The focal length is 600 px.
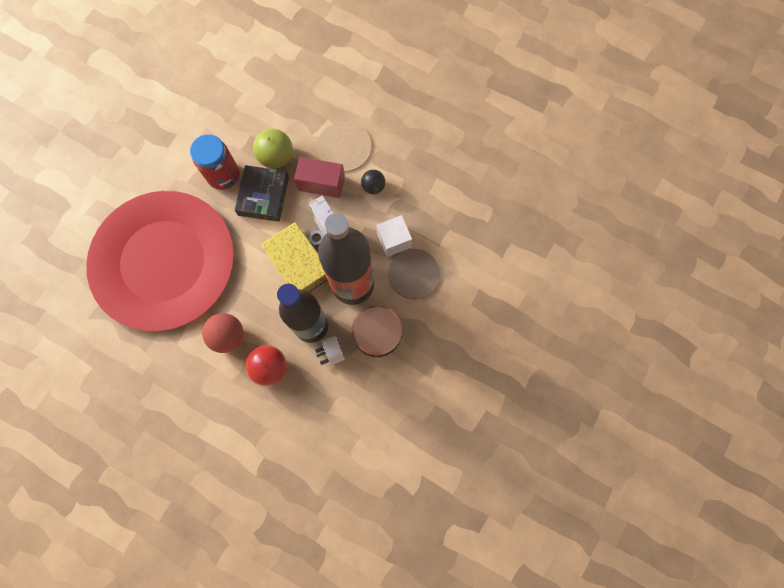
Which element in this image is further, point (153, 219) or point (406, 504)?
point (153, 219)

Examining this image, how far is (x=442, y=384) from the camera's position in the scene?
101.6cm

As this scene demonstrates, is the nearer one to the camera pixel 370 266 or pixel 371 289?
pixel 370 266

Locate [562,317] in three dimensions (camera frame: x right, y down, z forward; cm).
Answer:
(29.6, 4.1, 104.3)

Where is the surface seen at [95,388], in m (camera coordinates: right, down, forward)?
(-0.503, 0.160, 1.018)

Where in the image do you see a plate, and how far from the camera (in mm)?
(159, 260), 1067 mm

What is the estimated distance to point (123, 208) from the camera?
1.081 metres

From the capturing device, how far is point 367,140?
1.120 metres

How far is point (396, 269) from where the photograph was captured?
1.061 m

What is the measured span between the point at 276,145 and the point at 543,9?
1.980ft

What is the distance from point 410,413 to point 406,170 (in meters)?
0.441

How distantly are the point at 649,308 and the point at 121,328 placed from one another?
0.919 m

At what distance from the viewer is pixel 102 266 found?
41.64 inches

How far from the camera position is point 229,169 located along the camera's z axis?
3.445 feet

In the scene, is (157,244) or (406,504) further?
(157,244)

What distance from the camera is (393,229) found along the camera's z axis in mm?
1033

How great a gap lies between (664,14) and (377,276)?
2.559ft

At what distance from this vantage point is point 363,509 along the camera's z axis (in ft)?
3.180

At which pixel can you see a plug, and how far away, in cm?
[331, 351], 98.8 cm
